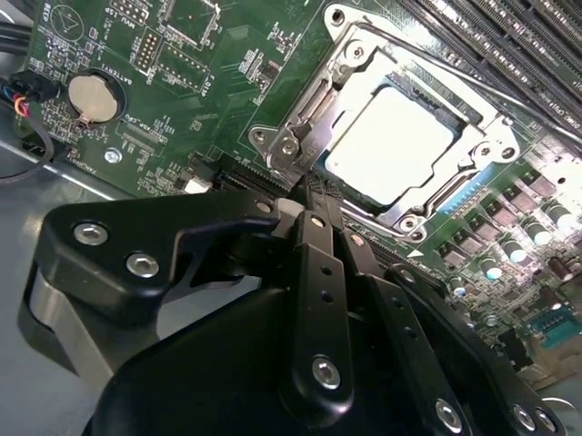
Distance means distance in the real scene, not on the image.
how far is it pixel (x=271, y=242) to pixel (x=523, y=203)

4.9 inches

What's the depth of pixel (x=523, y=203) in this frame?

6.4 inches

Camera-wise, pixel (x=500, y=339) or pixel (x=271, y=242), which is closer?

pixel (x=271, y=242)

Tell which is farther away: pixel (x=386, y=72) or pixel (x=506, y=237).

pixel (x=506, y=237)

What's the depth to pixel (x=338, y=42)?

5.2 inches

